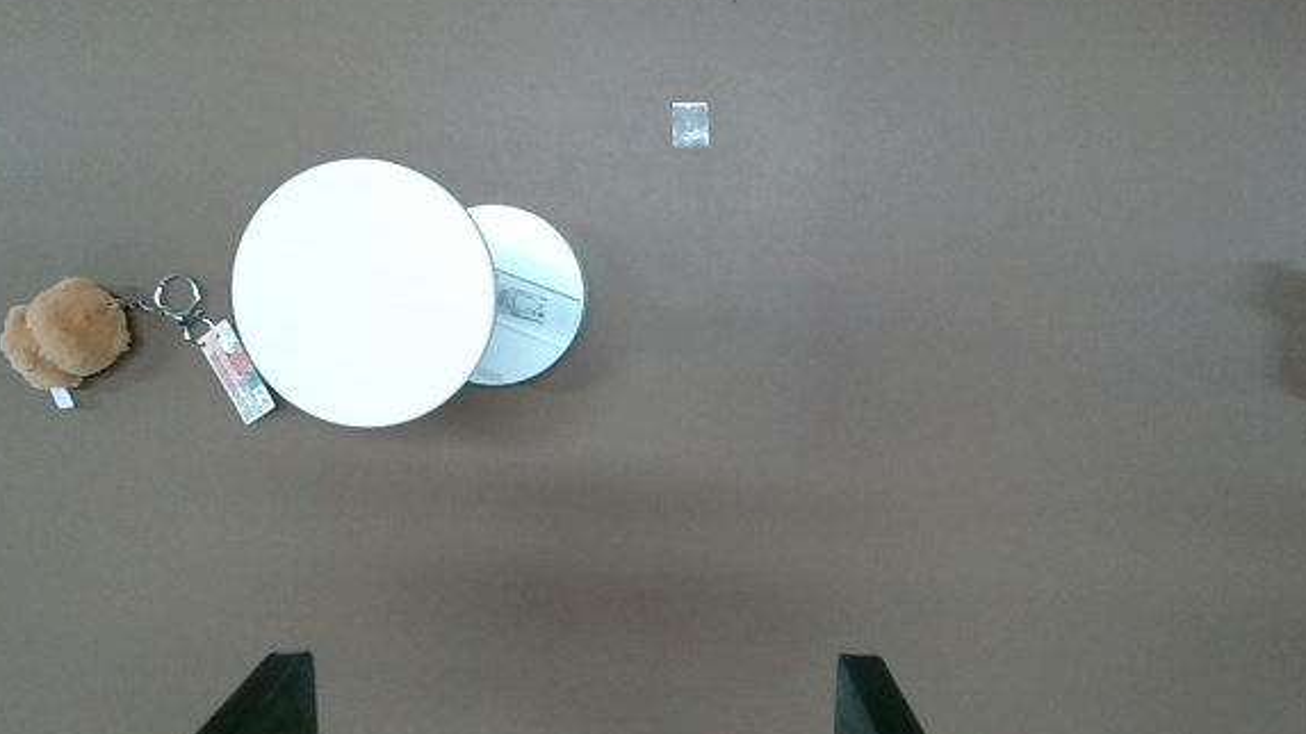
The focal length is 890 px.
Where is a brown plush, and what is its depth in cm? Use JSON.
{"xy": [62, 336], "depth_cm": 56.6}
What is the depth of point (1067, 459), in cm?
61.1
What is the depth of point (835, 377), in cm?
60.8
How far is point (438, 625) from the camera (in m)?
0.621
